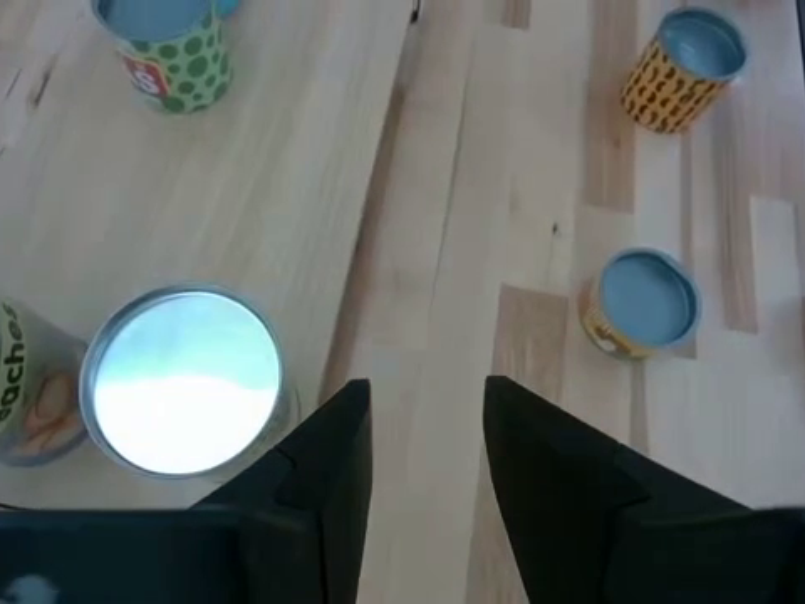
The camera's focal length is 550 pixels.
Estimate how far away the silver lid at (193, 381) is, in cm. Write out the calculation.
True size ≈ 6.7 cm
Edge pixels: (81, 381), (282, 381)
Size in pixels = 282 − 81 = 201 px
Depth = focal length × true size / size in pixels = 550 × 6.7 / 201 = 18.3 cm
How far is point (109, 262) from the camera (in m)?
0.301
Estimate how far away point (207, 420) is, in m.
0.182
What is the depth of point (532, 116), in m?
0.411
